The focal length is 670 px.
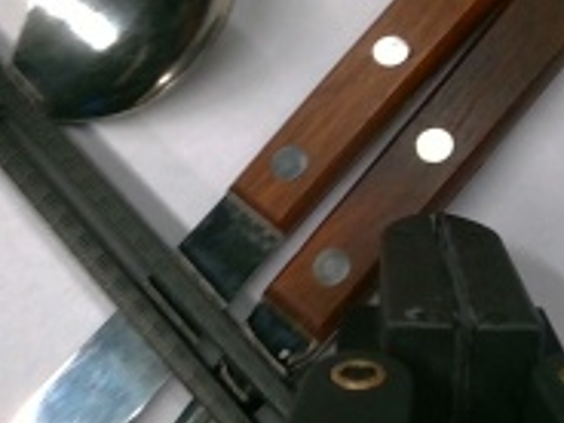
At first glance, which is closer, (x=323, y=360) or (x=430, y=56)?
(x=323, y=360)

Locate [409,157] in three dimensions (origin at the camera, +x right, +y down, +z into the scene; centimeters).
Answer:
(2.1, -0.9, 10.9)

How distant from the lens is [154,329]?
0.111 metres

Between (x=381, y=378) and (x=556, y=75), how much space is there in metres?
0.076

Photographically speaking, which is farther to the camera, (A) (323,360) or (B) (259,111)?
(B) (259,111)

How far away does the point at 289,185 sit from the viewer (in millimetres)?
111

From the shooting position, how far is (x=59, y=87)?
12.2 centimetres

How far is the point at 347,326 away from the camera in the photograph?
0.298 ft

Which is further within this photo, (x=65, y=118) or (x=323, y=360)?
(x=65, y=118)

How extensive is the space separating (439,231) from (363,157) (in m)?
0.022

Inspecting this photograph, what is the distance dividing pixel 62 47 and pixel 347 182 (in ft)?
0.177

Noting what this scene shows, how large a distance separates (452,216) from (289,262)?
0.028 meters

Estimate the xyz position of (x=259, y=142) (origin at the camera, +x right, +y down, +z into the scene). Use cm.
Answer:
(-0.4, -1.3, 12.4)

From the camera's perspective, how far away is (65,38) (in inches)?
4.69

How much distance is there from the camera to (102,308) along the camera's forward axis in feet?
0.386

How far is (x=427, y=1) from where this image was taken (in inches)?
4.59

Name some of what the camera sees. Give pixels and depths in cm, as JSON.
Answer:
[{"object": "black chopsticks", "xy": [22, 139], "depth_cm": 12.7}, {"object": "darker wooden handle", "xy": [455, 139], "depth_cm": 10.9}]

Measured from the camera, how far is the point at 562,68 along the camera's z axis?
120mm
